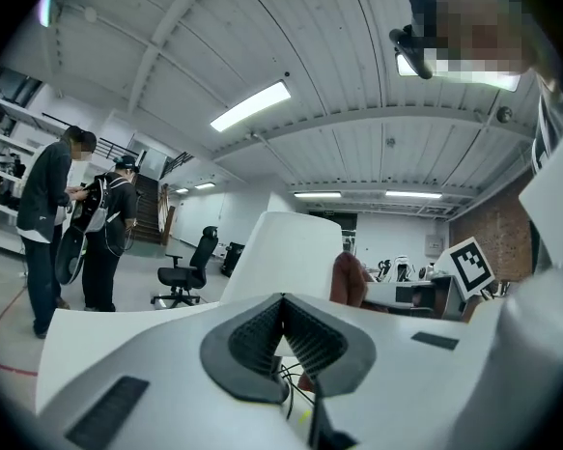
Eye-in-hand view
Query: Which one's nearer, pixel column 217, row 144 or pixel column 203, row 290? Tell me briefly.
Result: The nearer one is pixel column 203, row 290.
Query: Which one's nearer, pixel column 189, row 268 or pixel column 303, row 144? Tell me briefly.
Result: The nearer one is pixel column 189, row 268.
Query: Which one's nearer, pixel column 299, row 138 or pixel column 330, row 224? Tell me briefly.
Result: The nearer one is pixel column 330, row 224.
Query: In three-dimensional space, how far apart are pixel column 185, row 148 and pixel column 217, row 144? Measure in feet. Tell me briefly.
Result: ~2.3 ft
